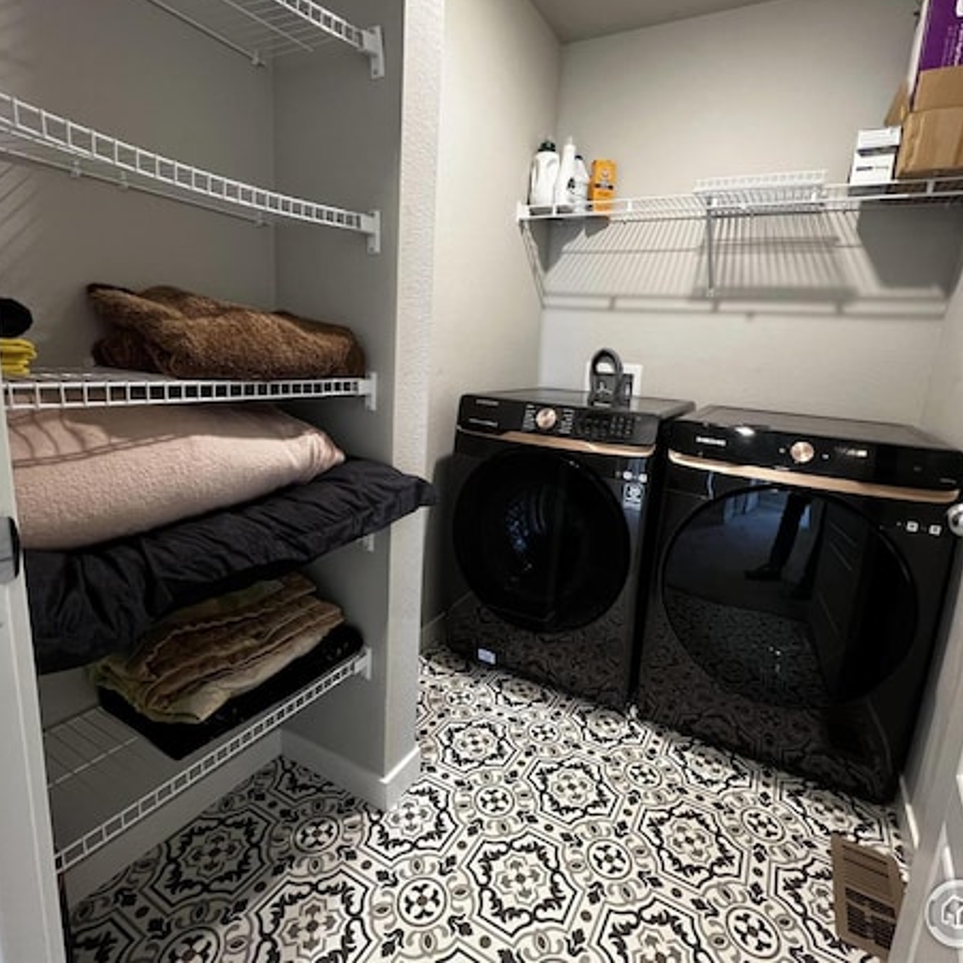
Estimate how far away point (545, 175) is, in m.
2.080
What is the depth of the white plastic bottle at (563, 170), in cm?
207.2
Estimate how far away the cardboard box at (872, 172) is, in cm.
159.5
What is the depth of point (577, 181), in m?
2.092
